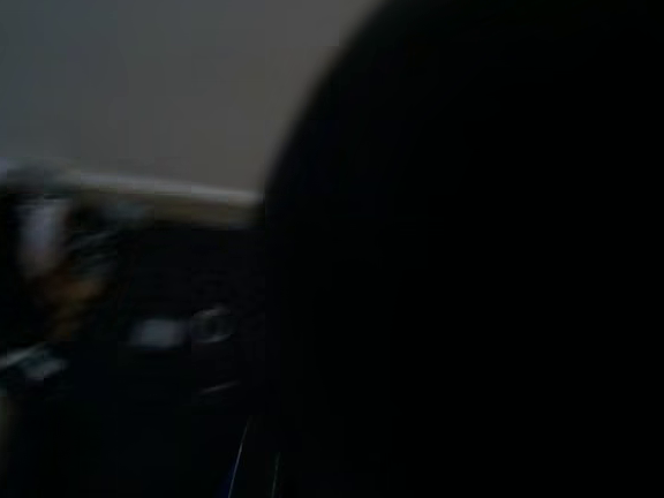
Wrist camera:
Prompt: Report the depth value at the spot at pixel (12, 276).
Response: Roughly 27.2 inches.

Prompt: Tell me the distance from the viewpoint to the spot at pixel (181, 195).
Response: Roughly 30.3 inches.

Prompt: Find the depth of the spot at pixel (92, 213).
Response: Roughly 32.3 inches.

